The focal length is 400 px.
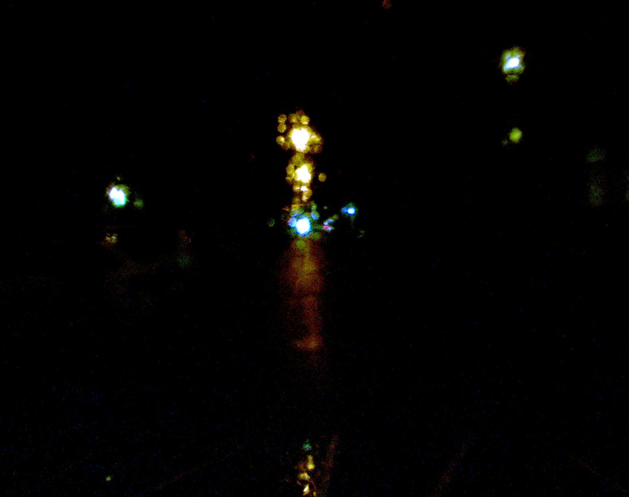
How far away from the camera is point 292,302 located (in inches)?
353

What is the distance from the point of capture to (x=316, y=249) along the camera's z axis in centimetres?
2553

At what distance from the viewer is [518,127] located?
48.3 feet

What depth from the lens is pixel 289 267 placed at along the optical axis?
53.2 ft

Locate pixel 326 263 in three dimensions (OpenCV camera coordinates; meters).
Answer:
(0.48, 0.66, 16.75)

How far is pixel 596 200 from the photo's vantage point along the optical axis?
11240mm

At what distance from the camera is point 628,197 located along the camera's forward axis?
10021mm

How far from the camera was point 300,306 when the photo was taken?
330 inches

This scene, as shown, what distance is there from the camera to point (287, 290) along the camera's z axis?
10.5 meters

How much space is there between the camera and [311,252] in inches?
922
